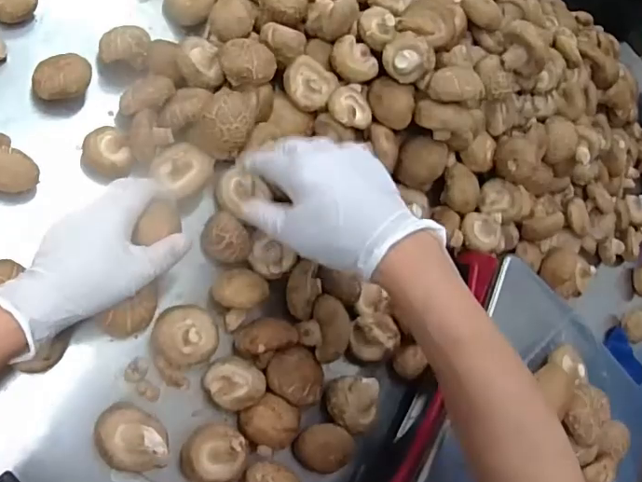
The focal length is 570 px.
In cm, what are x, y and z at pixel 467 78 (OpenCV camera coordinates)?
(13.3, -13.7, 47.4)

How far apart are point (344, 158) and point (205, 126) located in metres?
0.121

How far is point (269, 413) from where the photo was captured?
421mm

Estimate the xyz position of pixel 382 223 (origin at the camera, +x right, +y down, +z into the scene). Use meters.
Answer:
(0.037, -0.011, 0.339)

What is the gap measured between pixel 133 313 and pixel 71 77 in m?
0.198

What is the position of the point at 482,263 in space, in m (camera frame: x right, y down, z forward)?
(0.150, 0.020, 0.510)

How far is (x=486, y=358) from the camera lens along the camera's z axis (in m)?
0.318

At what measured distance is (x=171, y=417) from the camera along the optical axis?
1.368ft

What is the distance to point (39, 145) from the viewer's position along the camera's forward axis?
1.391ft

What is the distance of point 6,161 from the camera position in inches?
14.48

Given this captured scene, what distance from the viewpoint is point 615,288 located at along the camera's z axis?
71.9 centimetres

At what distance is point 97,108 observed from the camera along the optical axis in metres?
0.454

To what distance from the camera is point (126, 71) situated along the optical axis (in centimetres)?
46.9

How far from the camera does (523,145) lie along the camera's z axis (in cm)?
54.3
